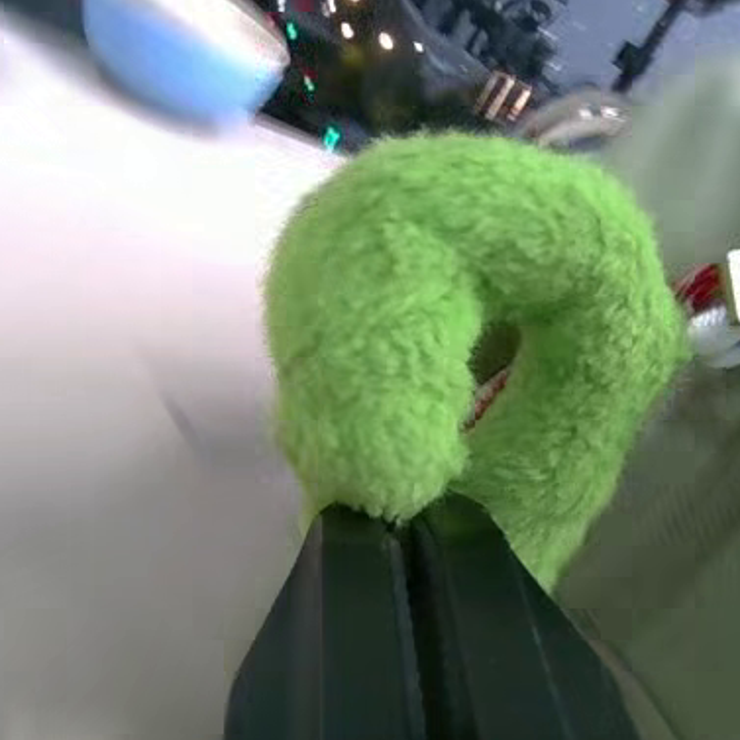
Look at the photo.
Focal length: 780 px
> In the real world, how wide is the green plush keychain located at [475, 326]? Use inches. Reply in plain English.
Just about 1.9 inches.
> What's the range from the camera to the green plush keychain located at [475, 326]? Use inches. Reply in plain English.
Its depth is about 3.3 inches.
